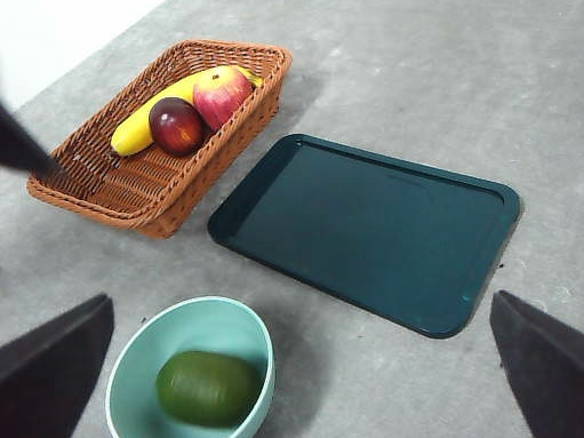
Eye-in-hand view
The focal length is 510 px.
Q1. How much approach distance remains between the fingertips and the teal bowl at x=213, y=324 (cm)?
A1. 23.0cm

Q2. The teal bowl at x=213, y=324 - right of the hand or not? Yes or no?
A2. no

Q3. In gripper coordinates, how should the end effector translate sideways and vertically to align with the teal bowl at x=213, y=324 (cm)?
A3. left by 6.9cm, down by 17.4cm

